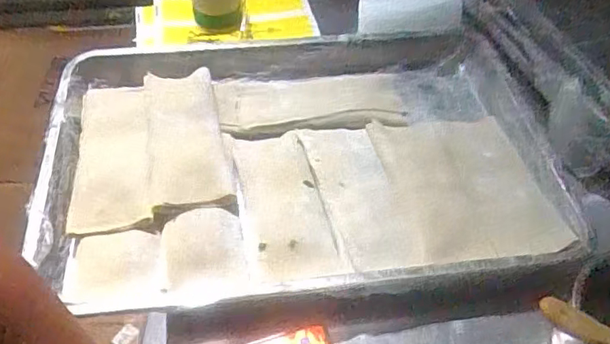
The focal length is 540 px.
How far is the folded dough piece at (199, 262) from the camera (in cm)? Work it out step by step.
Opposite edges: (204, 208), (204, 303)
True span ≈ 9.9 cm
Span in pixels = 303 - 208 = 95 px
Depth = focal length × true span / span in pixels = 540 × 9.9 / 95 = 56.3 cm
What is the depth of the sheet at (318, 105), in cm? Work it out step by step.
Opposite edges: (218, 108), (402, 100)
True span ≈ 24.9 cm
Span in pixels = √((402 - 218)² + (108 - 100)²) = 184 px
Depth = focal length × true span / span in pixels = 540 × 24.9 / 184 = 73.1 cm
